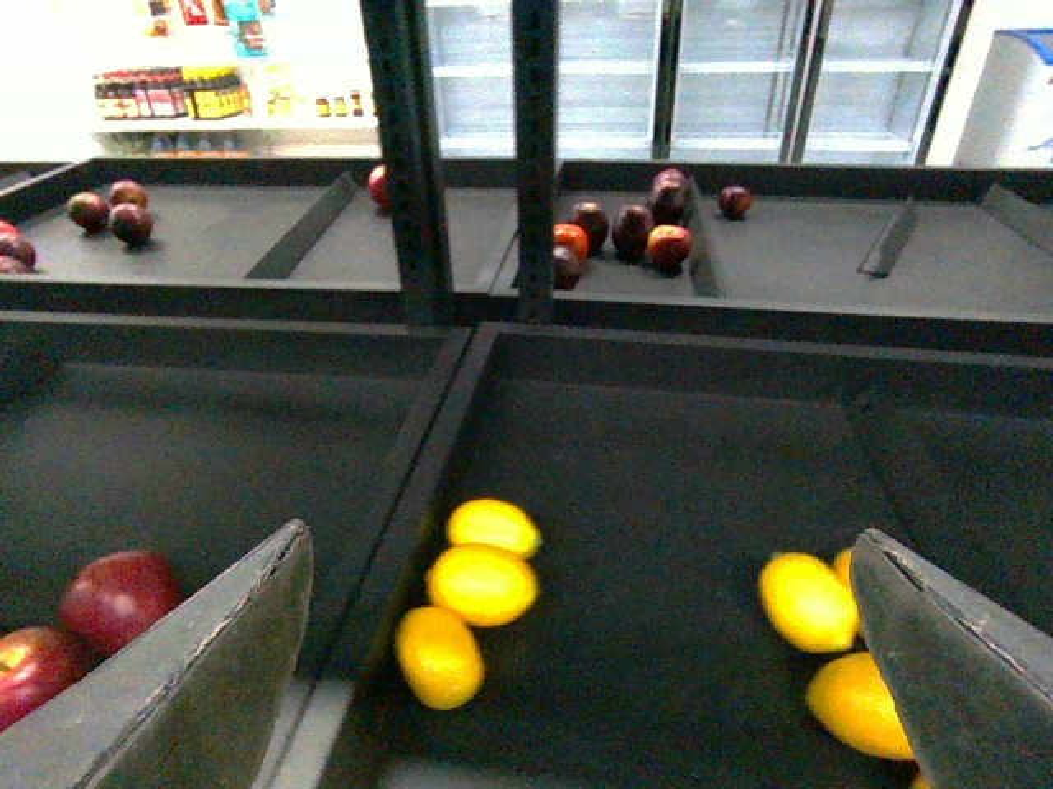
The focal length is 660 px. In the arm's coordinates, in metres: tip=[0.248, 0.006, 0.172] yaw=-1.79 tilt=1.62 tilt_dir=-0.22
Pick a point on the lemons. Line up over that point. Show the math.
Lemons: at (477, 584)
Spot straight below the gripper: below the picture
Offset right in the picture ≈ -0.058 m
Offset up in the picture ≈ 0.320 m
Picture right, in the arm's axes = (cos(yaw), sin(yaw)) = (cos(-1.79), sin(-1.79)) = (-0.217, -0.976)
Picture up, in the arm's axes = (-sin(yaw), cos(yaw)) = (0.976, -0.217)
Move = offset right * picture right + offset up * picture up = -0.058 * (-0.217, -0.976) + 0.320 * (0.976, -0.217) = (0.325, -0.013) m
Goal = tip + move = (0.248, 0.006) + (0.325, -0.013) = (0.573, -0.007) m
Distance to move = sqrt(0.325^2 + (-0.013)^2) = 0.325 m
Lined up to begin with (within 0.02 m)? 0.325 >= 0.02, so no
